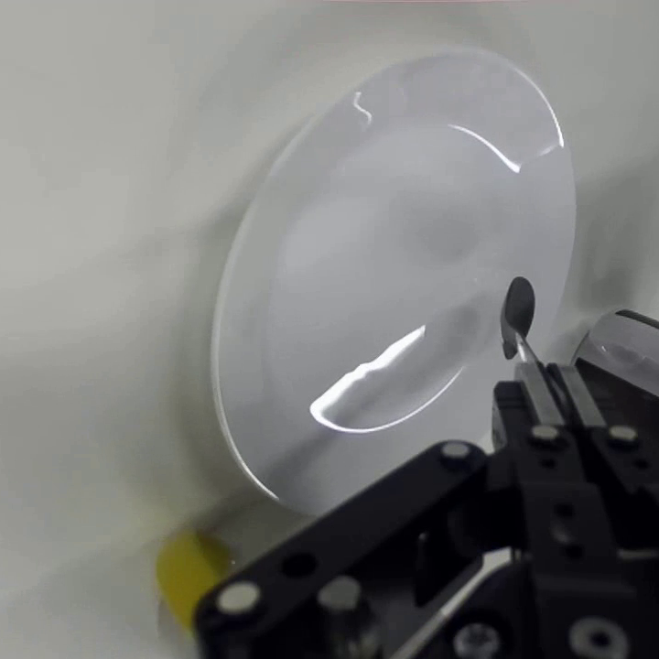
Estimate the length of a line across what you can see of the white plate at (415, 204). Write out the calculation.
Physical size ≈ 18.1 cm
Edges: (264, 489), (518, 69)
Apparent size = sqrt((518 - 264)^2 + (489 - 69)^2) = 491 px
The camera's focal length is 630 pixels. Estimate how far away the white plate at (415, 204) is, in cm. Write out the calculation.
Depth = focal length * physical size / apparent size = 630 * 18.1 / 491 = 23.2 cm
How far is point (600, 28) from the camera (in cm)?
29.0
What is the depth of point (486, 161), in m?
0.26
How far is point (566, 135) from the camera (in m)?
0.30
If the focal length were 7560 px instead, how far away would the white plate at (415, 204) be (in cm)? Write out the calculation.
Depth = focal length * physical size / apparent size = 7560 * 18.1 / 491 = 278.7 cm
